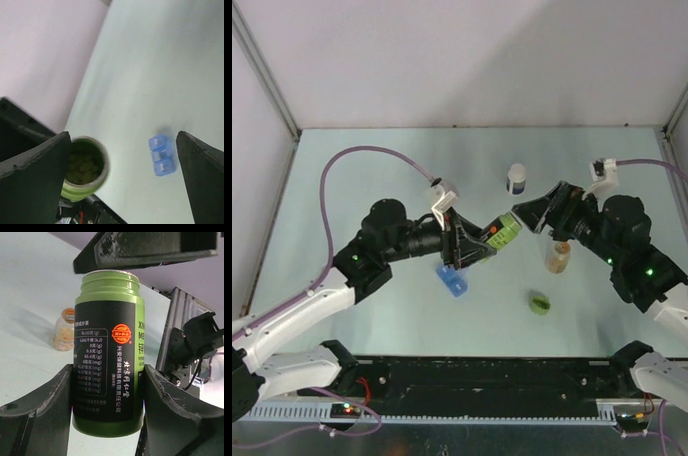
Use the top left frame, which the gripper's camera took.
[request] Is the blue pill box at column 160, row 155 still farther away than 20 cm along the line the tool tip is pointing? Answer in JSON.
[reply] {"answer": false}
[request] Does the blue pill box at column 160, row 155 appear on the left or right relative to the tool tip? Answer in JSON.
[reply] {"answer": "right"}
